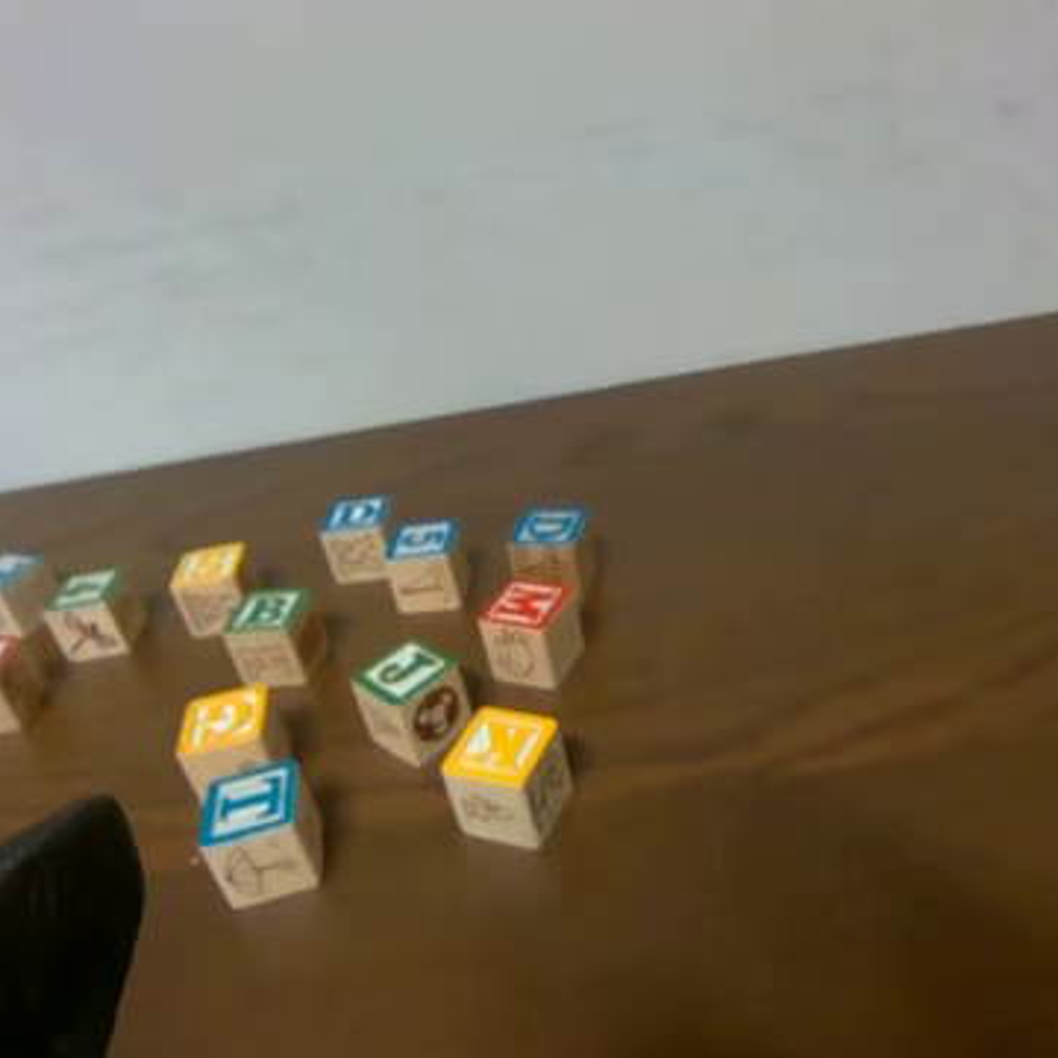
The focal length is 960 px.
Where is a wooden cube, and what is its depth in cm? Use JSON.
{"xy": [260, 836], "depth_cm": 29.3}
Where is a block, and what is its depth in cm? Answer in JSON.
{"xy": [506, 762], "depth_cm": 30.2}
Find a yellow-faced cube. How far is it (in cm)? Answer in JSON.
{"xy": [233, 739], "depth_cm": 33.2}
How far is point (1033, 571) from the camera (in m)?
0.393
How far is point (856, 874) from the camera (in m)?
0.283
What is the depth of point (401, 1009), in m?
0.268
